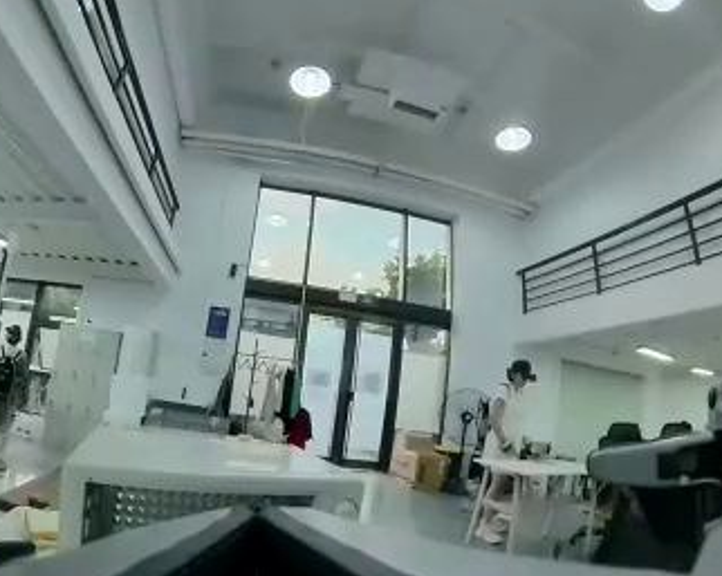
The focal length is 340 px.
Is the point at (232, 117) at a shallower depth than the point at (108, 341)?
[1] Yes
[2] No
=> [2] No
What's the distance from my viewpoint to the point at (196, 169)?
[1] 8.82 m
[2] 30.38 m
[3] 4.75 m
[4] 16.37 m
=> [3] 4.75 m
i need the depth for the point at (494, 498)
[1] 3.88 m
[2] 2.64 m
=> [2] 2.64 m
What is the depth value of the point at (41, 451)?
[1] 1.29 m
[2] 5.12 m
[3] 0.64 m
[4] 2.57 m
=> [4] 2.57 m
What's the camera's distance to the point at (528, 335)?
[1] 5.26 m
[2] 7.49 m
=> [1] 5.26 m
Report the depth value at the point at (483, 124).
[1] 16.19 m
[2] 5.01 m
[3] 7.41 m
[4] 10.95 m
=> [2] 5.01 m
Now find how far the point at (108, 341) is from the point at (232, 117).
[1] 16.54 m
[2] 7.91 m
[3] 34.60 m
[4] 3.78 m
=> [4] 3.78 m
